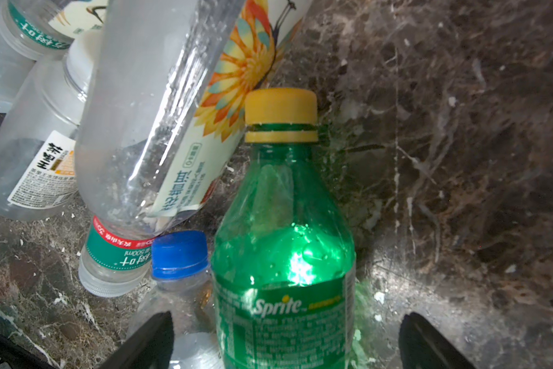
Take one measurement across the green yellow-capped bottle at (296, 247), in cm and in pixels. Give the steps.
Real size ≈ 5.5 cm
Opposite edges: (215, 247), (353, 247)
Size in pixels = 353 − 215 = 138 px
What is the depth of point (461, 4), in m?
0.11
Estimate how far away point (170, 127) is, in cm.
10.7
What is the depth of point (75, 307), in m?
0.27
